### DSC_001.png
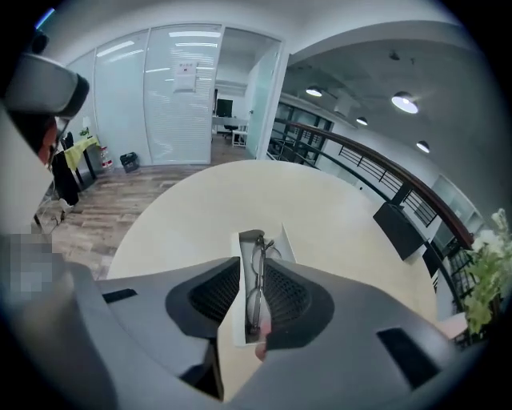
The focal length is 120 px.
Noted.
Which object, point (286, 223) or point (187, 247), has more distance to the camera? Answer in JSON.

{"estimate": "point (286, 223)"}

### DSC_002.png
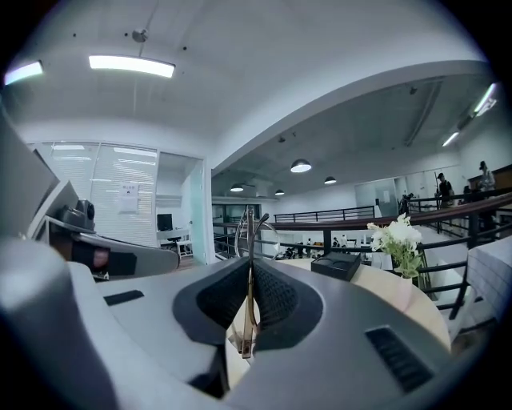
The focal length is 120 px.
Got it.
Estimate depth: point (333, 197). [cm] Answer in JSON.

{"estimate_cm": 475.6}

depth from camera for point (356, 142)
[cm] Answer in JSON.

{"estimate_cm": 311.4}

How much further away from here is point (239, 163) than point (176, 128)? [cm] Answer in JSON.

{"estimate_cm": 268.9}

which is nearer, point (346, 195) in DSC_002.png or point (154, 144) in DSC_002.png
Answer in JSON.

{"estimate": "point (154, 144) in DSC_002.png"}

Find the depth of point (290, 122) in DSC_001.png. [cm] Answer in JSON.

{"estimate_cm": 146.6}

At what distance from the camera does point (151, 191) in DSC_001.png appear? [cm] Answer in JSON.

{"estimate_cm": 126.2}

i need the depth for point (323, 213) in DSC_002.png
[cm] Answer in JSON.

{"estimate_cm": 516.2}

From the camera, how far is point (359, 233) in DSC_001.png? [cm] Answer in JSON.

{"estimate_cm": 27.2}

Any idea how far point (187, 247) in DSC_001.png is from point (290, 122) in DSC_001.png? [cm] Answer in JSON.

{"estimate_cm": 183.6}

